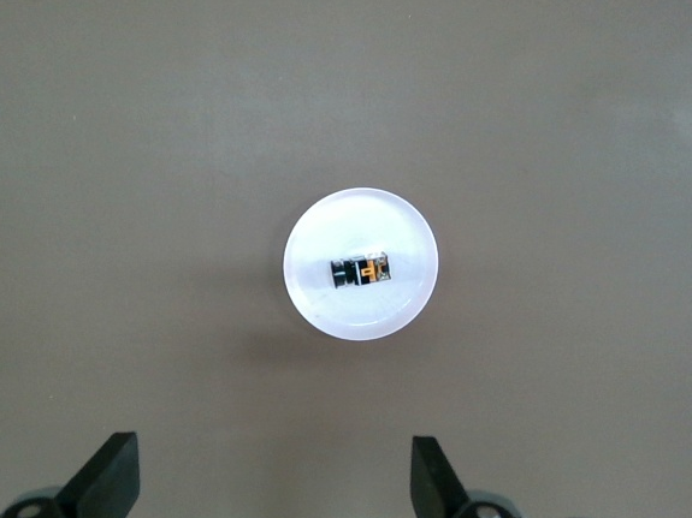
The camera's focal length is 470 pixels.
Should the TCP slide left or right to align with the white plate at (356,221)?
Right.
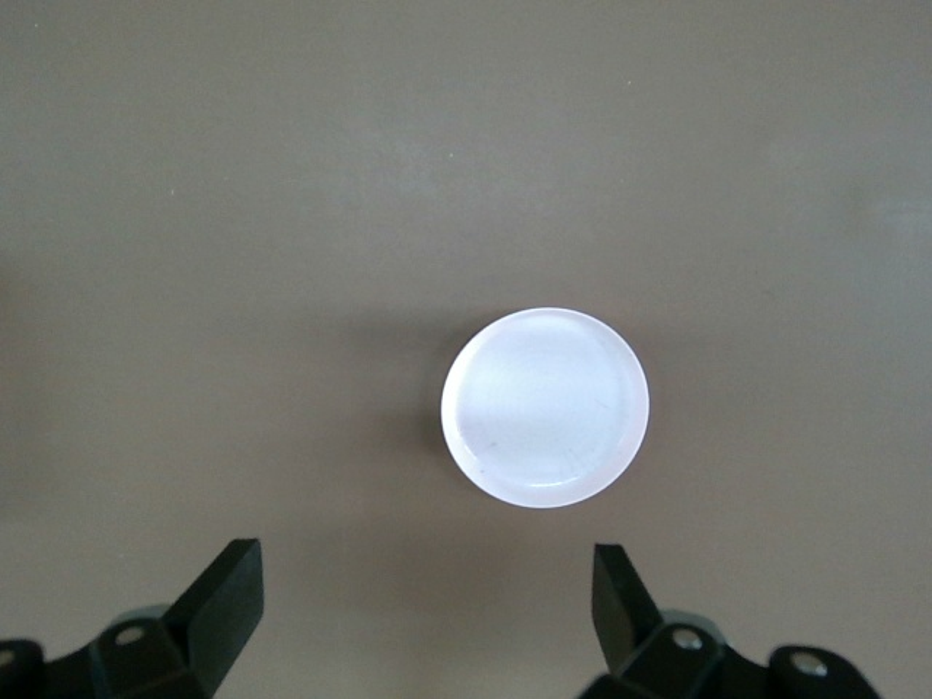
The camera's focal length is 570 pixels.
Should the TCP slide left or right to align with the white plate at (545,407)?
Right.
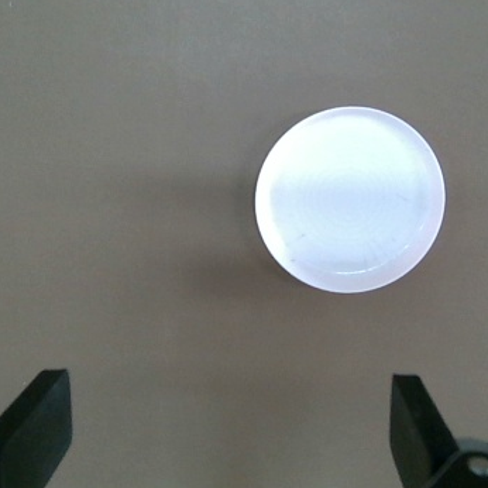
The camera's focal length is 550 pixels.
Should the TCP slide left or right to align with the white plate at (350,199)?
Right.
